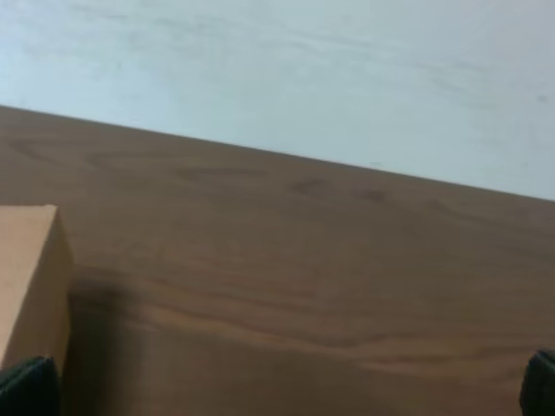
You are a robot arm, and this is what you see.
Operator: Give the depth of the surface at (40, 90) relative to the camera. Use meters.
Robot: approx. 0.604 meters
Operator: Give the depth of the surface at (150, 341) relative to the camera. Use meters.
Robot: approx. 0.312 meters
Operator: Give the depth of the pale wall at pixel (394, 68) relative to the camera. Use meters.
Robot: approx. 0.563 meters
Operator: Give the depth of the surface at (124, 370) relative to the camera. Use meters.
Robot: approx. 0.290 meters
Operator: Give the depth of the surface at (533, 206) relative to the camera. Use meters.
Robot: approx. 0.607 meters
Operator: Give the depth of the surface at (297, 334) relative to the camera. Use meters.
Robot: approx. 0.340 meters
